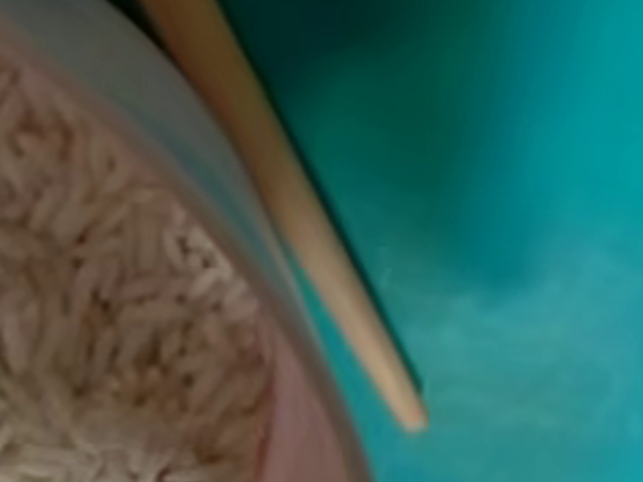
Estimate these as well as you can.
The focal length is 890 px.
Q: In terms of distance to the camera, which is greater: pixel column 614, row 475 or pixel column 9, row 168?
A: pixel column 614, row 475
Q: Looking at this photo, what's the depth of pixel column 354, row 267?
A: 4.5 inches
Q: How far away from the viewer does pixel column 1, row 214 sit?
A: 3.9 inches
